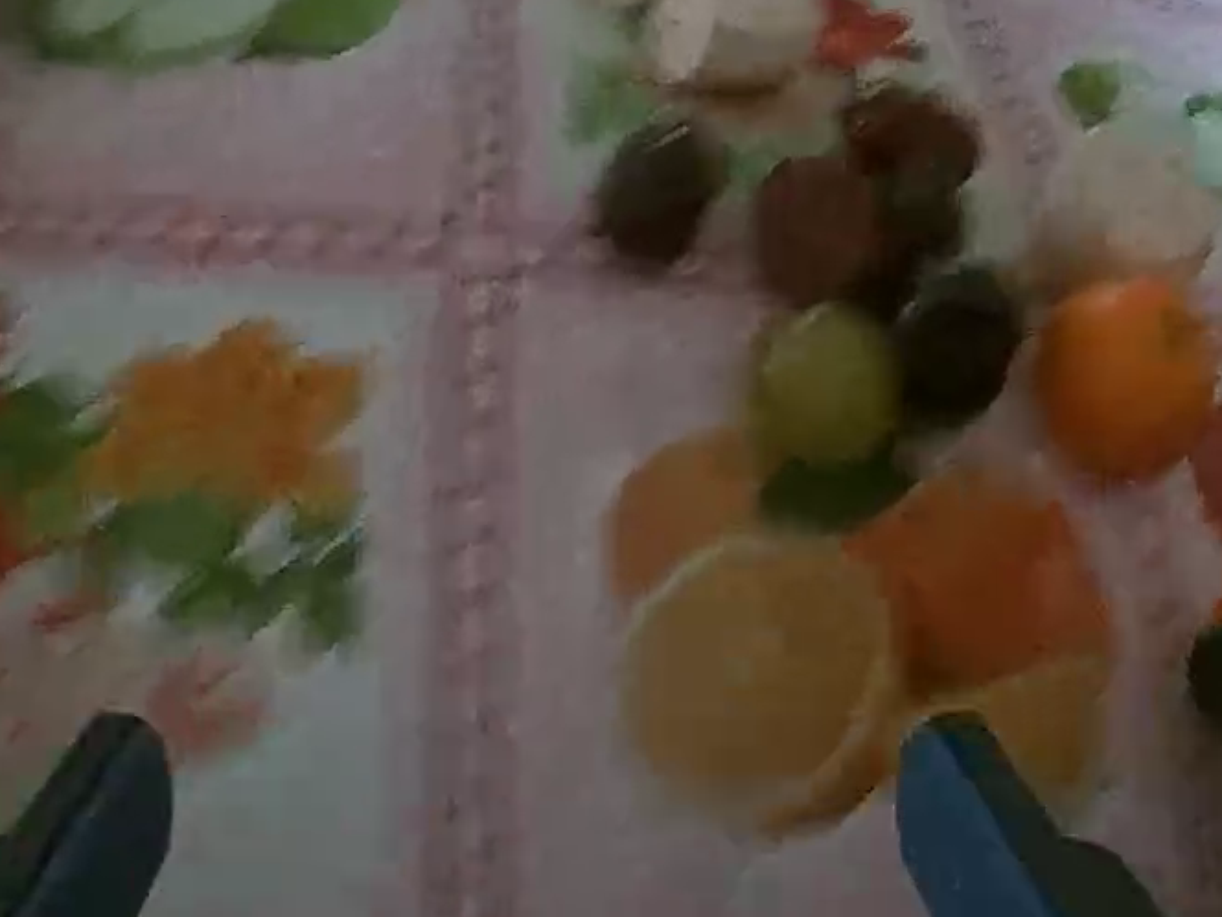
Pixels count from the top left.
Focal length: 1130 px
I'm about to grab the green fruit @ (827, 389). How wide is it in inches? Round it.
1
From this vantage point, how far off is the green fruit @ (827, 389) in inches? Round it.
7
